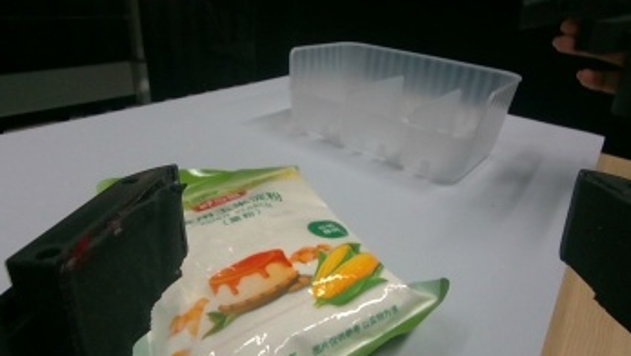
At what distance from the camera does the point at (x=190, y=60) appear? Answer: about 96.6 inches
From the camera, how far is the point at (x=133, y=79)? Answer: about 69.3 inches
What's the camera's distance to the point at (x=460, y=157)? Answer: about 14.0 inches
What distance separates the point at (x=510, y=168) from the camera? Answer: about 16.5 inches
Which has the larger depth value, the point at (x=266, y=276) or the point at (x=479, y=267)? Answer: the point at (x=479, y=267)
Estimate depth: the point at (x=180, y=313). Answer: about 7.4 inches
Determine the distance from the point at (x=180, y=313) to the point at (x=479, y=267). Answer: about 7.6 inches
